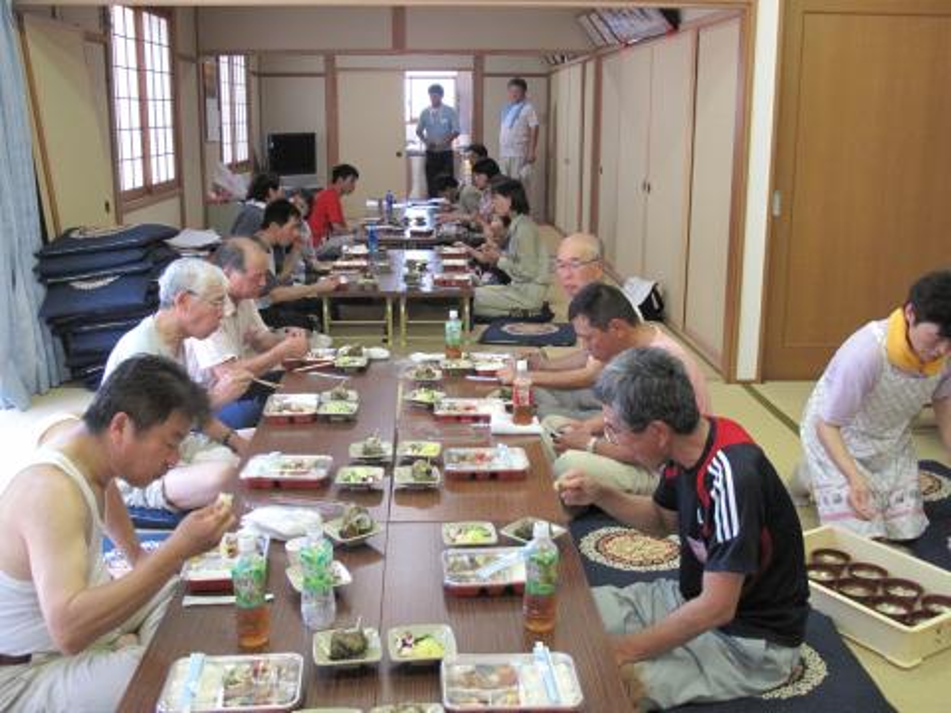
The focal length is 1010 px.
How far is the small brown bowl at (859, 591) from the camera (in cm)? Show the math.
Endpoints: (835, 587), (877, 592)
Actual span ≈ 13.8 cm
Apparent span = √((877 - 835)² + (592 - 587)²) = 42 px
Depth = focal length · actual span / apparent span = 1010 · 13.8 / 42 = 331.9 cm
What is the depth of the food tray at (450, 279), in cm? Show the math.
Endpoints: (433, 279), (472, 279)
Actual span ≈ 25.4 cm
Apparent span = 472 - 433 = 39 px
Depth = focal length · actual span / apparent span = 1010 · 25.4 / 39 = 657.8 cm
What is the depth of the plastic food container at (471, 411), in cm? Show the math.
Endpoints: (434, 404), (500, 407)
Actual span ≈ 22.7 cm
Apparent span = √((500 - 434)² + (407 - 404)²) = 66 px
Depth = focal length · actual span / apparent span = 1010 · 22.7 / 66 = 347.4 cm
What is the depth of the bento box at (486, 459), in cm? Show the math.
Endpoints: (443, 465), (528, 459)
Actual span ≈ 25.1 cm
Apparent span = √((528 - 443)² + (465 - 459)²) = 85 px
Depth = focal length · actual span / apparent span = 1010 · 25.1 / 85 = 298.2 cm
